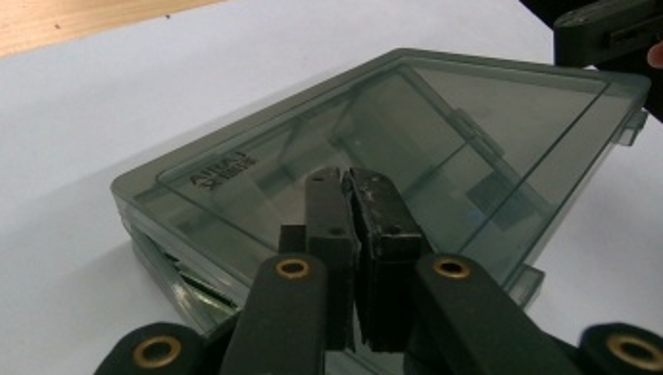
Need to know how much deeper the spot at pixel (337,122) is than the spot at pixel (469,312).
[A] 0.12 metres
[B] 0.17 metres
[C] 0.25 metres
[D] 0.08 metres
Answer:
[B] 0.17 metres
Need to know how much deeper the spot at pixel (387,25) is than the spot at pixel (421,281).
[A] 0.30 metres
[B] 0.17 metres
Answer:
[A] 0.30 metres
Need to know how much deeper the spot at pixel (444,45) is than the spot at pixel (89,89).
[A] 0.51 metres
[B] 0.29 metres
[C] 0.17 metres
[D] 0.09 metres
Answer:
[C] 0.17 metres
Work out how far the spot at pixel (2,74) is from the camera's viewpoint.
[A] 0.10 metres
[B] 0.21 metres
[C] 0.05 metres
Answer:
[B] 0.21 metres
